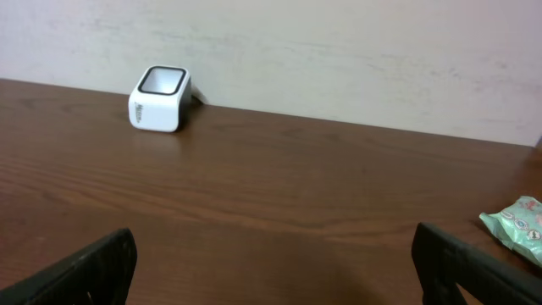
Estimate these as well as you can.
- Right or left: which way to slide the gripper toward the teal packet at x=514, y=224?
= right
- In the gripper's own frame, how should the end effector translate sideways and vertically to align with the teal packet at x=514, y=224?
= 28.6 centimetres to the right; 13.9 centimetres down
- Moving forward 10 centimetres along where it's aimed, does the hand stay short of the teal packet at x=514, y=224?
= yes
